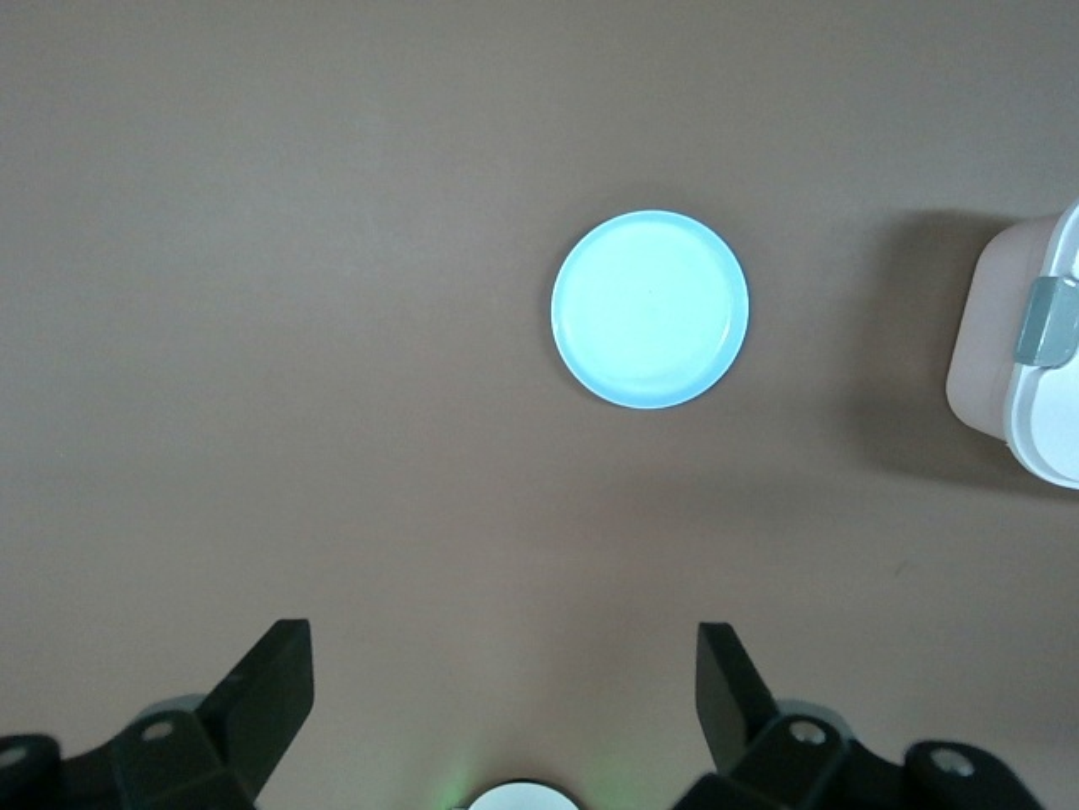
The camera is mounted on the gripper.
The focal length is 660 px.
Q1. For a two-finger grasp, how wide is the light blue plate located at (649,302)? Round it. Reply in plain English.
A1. roughly 18 centimetres

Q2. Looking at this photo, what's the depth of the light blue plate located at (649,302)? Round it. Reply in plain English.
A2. Its depth is about 62 centimetres.

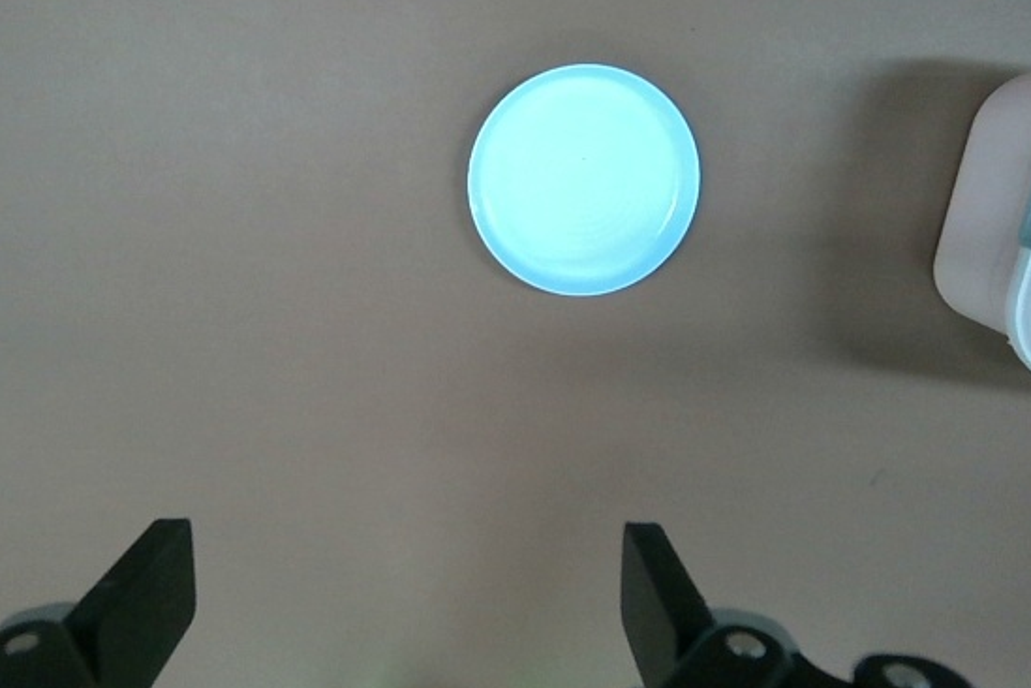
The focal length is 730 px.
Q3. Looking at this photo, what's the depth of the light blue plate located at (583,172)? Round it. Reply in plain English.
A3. Its depth is about 59 centimetres.

